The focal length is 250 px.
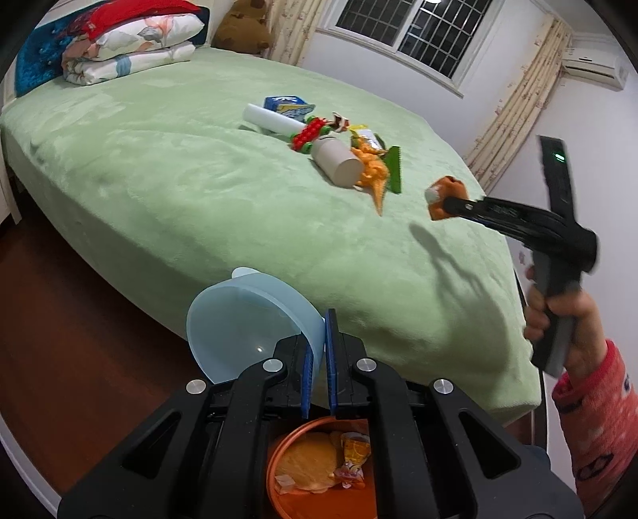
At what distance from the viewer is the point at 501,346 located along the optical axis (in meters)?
0.233

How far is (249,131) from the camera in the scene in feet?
1.130

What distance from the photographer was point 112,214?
0.206 metres

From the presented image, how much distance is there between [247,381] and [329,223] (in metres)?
0.200

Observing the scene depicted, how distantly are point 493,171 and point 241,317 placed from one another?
8.382 feet

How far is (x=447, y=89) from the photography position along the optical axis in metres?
1.632

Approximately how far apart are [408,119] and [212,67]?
38.62 inches

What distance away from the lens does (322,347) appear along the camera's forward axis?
9.9 centimetres

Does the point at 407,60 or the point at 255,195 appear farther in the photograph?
the point at 407,60

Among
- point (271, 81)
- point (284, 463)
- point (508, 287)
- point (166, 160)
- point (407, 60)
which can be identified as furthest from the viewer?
point (407, 60)

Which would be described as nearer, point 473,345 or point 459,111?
point 473,345

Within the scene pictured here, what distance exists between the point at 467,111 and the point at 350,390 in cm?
256.5

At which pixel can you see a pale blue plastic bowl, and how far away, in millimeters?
(248, 323), 131 millimeters

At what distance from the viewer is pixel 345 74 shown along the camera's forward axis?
1813mm

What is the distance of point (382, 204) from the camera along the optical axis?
0.316 metres

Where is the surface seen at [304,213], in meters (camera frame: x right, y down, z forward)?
(-0.017, -0.048, 0.247)

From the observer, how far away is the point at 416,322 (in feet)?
0.705

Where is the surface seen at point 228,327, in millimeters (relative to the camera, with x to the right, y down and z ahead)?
(-52, 38, 128)
